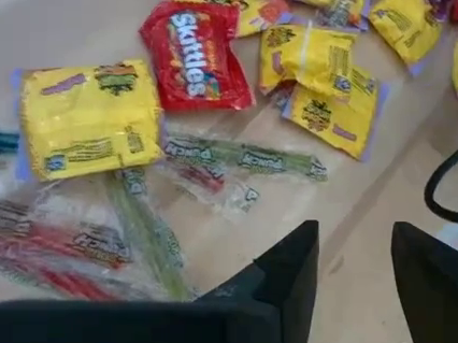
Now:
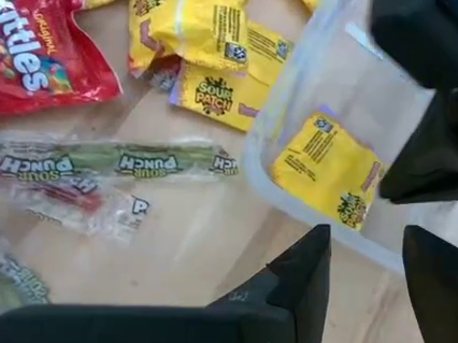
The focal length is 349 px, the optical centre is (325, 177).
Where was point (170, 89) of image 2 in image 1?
[284, 106]
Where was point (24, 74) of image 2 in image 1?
[189, 83]
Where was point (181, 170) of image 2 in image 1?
[284, 171]
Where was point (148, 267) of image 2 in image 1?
[252, 244]
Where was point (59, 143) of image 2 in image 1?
[203, 137]
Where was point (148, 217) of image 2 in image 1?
[256, 204]
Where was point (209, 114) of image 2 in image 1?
[311, 129]
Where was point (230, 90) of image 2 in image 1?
[329, 112]
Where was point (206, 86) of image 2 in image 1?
[313, 107]
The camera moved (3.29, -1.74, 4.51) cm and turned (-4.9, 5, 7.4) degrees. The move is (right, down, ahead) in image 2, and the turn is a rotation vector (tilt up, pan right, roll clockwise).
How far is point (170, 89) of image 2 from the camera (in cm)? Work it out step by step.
Same point in image 1: (284, 106)
Lens distortion: small
With the camera's turn undone = (284, 106) rotated by (4.9, -5, -7.4) degrees = (240, 81)
Shift in x = 240 − 170 = 70 px
Pixels from centre = 240 − 325 = -85 px
Depth = (focal length × move right − pixels from centre × move ahead) ÷ shift = (349 × 3.29 − (-85) × 4.51) ÷ 70 = (1148.21 − (-383.35)) ÷ 70 = 1531.56 ÷ 70 = 21.9 cm
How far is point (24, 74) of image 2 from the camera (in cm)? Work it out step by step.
Same point in image 1: (189, 83)
Lens distortion: too large to triangulate
Depth by eye ≈ 17.2 cm
